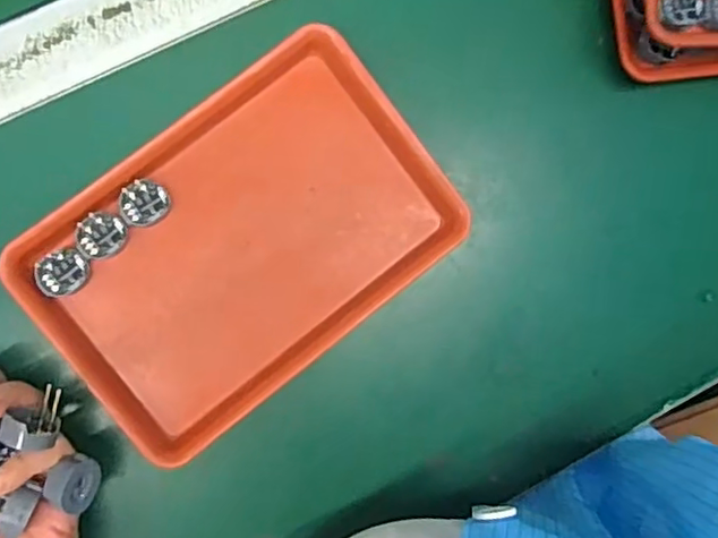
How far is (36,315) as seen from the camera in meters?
0.366

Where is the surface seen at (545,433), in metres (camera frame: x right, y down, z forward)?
(0.119, 0.105, 0.431)

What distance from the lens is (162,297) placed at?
0.393m

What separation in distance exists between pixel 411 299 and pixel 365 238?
0.163ft

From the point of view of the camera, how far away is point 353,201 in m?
0.410

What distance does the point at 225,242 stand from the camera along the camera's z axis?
397 millimetres

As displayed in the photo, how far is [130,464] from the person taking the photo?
391 millimetres

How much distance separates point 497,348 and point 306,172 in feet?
0.545

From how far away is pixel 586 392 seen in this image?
1.436ft

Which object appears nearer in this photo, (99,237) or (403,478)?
(99,237)

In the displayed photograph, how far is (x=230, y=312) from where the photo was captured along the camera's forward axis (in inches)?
15.76

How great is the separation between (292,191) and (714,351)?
0.981 ft

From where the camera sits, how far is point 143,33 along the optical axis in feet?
1.292

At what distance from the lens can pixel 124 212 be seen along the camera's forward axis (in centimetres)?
37.9

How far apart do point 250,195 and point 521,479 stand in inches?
9.69

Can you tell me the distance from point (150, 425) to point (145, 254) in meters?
0.100

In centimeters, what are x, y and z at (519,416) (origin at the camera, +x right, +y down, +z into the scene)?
(10.2, 9.4, 43.0)

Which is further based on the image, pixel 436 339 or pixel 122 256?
pixel 436 339

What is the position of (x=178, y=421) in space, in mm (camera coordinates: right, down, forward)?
(-107, 91, 390)

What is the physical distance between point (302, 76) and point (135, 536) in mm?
290

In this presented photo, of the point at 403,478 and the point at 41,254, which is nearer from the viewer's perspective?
the point at 41,254
